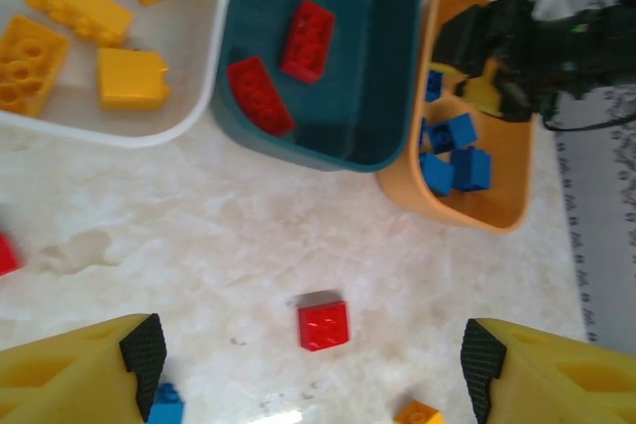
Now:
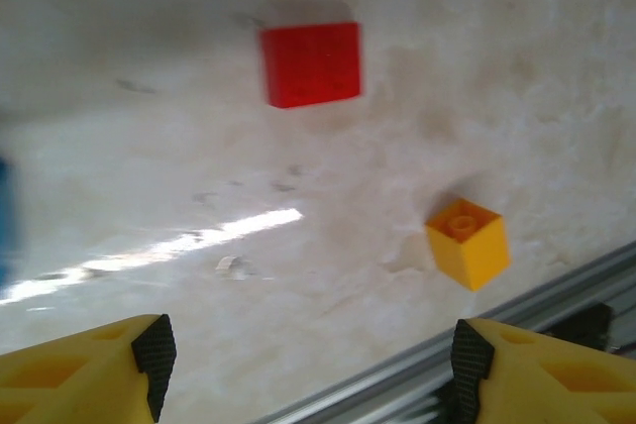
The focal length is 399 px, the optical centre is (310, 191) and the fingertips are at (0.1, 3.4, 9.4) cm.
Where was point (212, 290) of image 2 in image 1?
out of view
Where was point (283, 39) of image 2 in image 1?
[309, 313]
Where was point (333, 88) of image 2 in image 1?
[335, 337]
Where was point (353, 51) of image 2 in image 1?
[344, 316]
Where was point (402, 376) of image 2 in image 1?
out of view
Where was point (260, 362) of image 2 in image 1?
out of view
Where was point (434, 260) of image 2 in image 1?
out of view
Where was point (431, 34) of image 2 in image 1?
[383, 301]
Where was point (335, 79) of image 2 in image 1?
[336, 331]
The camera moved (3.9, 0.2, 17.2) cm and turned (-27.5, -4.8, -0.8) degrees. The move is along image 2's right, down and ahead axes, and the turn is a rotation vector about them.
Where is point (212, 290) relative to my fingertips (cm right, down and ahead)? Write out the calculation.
Same point in image 1: out of view, so can't triangulate
Estimated depth: about 19.5 cm
Right of the camera = (x - centre x) * depth / focal length = (212 - 310) * 19.5 / 399 = -4.8 cm
Down from the camera = (y - centre y) * depth / focal length = (290 - 191) * 19.5 / 399 = 4.8 cm
Offset = (right, down, depth) - fingertips = (-4.8, 4.8, 19.5) - (0.1, 3.4, 9.4) = (-4.9, 1.4, 10.1) cm
Between the fingers? no
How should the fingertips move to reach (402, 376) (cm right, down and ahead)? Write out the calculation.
Same point in image 1: out of view, so can't triangulate
Estimated depth: about 28.0 cm
Right of the camera = (x - centre x) * depth / focal length = (402 - 310) * 28.0 / 399 = 6.5 cm
Down from the camera = (y - centre y) * depth / focal length = (376 - 191) * 28.0 / 399 = 13.0 cm
Offset = (right, down, depth) - fingertips = (6.5, 13.0, 28.0) - (0.1, 3.4, 9.4) = (6.4, 9.6, 18.6) cm
Between the fingers? no
